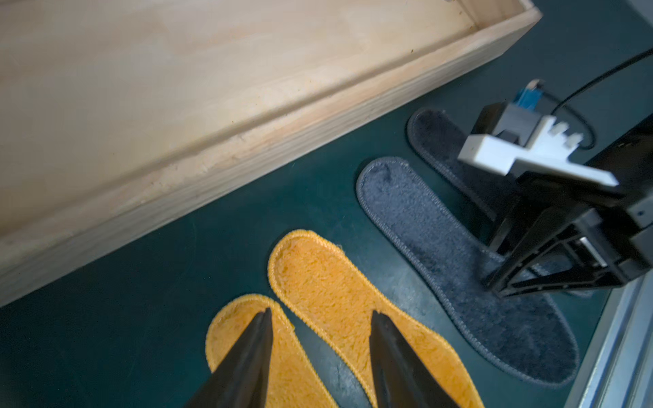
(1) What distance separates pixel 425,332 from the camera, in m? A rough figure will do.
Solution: 0.20
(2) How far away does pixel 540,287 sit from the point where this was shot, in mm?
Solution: 202
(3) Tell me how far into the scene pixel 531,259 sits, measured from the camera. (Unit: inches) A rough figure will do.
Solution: 8
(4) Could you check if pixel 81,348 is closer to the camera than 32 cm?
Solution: Yes
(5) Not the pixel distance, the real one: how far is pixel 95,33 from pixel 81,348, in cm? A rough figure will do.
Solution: 24
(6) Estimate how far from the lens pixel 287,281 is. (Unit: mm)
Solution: 186
